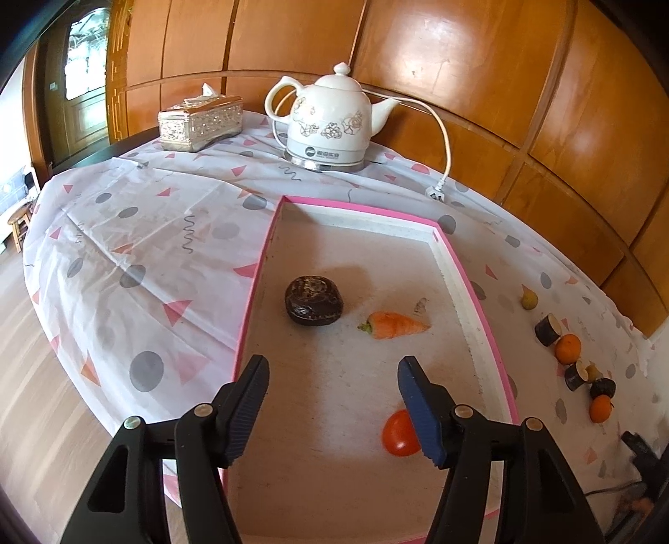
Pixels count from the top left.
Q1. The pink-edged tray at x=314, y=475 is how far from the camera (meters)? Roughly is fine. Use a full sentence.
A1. In this image, the depth of the pink-edged tray at x=314, y=475 is roughly 0.12 meters.

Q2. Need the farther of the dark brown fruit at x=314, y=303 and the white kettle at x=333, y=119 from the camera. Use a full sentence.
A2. Ranking the dark brown fruit at x=314, y=303 and the white kettle at x=333, y=119 by depth, the farther comes out as the white kettle.

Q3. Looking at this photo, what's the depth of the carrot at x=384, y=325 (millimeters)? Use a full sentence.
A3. From the lens, the carrot at x=384, y=325 is about 180 millimeters away.

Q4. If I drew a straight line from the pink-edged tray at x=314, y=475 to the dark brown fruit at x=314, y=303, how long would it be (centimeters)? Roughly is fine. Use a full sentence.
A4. The segment joining the pink-edged tray at x=314, y=475 and the dark brown fruit at x=314, y=303 has a length of 11 centimeters.

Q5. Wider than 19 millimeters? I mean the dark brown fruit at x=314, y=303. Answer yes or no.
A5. yes

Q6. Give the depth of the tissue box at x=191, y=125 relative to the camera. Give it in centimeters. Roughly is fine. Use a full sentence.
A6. The camera sees the tissue box at x=191, y=125 at a depth of 36 centimeters.

